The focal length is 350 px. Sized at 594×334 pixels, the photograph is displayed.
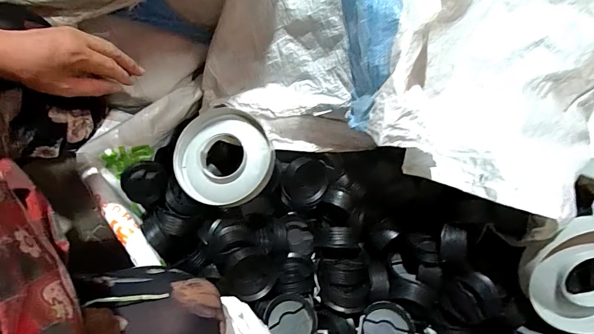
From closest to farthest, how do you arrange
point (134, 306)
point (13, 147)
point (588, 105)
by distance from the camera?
point (134, 306), point (13, 147), point (588, 105)

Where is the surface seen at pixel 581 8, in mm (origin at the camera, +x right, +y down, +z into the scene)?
(402, -224, 508)

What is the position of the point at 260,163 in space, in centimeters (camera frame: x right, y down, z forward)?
(-6.4, -0.6, 60.6)

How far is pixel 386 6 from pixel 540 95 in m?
0.266

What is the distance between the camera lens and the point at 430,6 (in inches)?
16.71

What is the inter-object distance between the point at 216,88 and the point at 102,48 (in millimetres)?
215

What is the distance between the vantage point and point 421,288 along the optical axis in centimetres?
54.4

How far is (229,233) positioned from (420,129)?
0.311 meters

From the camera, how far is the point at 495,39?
531 mm

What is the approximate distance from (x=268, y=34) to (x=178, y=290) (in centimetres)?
37.6

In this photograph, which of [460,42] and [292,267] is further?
[292,267]

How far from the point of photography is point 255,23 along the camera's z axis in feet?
1.710

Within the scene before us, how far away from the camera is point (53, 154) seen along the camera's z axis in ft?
1.819

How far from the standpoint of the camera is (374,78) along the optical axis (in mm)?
440

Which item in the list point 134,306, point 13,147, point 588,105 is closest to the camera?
point 134,306

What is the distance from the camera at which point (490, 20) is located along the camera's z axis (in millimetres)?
534

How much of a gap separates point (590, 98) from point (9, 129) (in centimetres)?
82.9

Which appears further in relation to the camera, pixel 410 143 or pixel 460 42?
pixel 460 42

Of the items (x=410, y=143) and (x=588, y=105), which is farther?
(x=588, y=105)

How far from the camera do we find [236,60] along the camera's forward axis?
1.837 ft

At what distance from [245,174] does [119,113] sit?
0.258 metres

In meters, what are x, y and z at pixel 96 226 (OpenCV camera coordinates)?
(-0.439, 0.129, 0.760)

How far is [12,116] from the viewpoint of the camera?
0.447m
